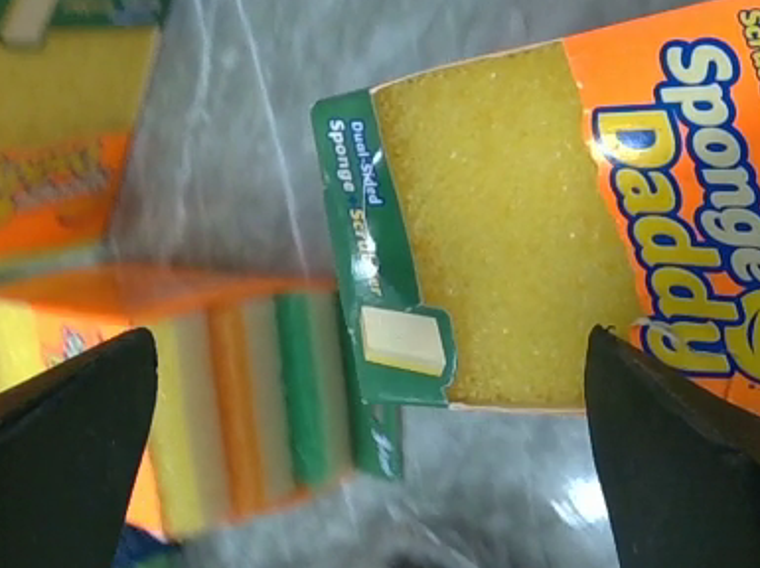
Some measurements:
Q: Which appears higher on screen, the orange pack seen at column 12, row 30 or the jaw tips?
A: The orange pack seen at column 12, row 30.
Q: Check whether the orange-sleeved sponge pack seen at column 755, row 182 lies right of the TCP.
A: Yep.
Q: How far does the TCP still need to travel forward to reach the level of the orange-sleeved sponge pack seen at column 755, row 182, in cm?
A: Approx. 0.6 centimeters.
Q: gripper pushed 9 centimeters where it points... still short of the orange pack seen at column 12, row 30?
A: Yep.
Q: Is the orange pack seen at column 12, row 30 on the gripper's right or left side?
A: Left.
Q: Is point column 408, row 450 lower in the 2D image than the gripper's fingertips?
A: Yep.
